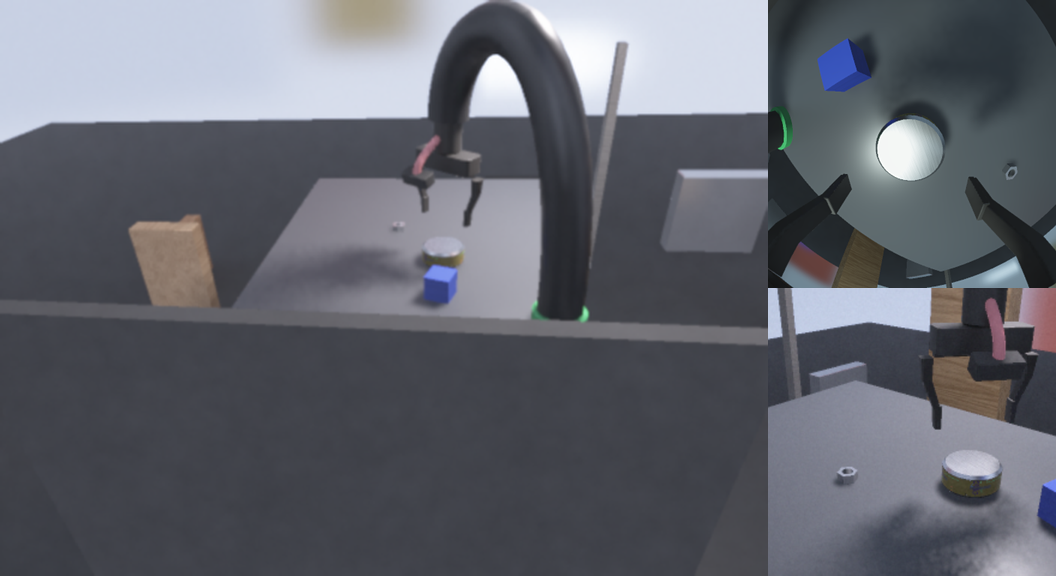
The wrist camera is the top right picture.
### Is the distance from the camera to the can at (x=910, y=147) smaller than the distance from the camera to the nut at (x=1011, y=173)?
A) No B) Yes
B

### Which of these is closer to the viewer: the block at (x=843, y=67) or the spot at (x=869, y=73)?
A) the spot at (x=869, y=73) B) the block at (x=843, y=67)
B

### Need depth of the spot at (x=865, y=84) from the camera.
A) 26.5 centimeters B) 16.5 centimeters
B

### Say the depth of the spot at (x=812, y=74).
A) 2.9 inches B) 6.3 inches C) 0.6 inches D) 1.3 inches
B

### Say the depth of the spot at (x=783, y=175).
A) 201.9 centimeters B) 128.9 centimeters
B

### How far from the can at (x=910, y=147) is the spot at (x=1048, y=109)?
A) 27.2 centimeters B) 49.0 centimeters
A

